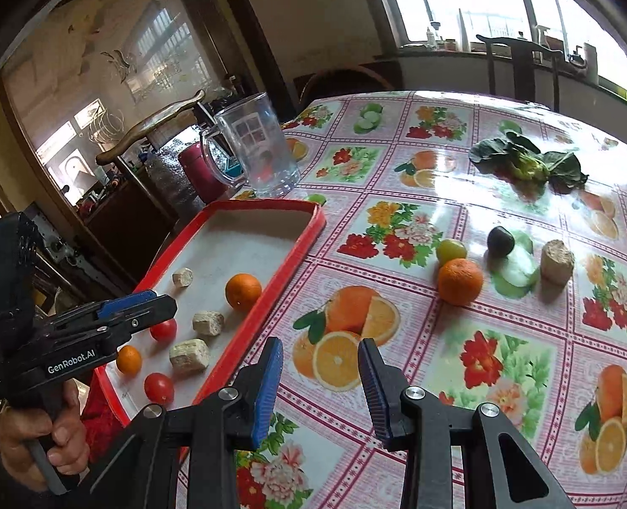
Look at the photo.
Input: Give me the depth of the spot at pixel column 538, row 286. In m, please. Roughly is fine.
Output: Around 0.16 m
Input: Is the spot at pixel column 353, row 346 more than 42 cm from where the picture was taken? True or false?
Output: False
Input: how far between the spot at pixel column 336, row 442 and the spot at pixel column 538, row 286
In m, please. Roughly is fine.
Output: Around 0.20 m
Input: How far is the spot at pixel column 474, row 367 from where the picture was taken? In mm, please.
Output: Around 140 mm
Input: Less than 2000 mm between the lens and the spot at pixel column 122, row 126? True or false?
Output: False
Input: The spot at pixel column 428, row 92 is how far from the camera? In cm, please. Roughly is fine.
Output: Around 39 cm
